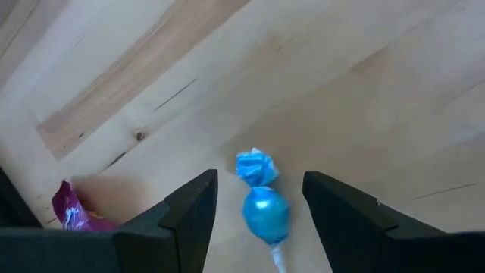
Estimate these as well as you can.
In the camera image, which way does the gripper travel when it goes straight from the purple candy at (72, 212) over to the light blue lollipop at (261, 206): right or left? right
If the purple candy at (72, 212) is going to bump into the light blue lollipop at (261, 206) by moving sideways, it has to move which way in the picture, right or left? right
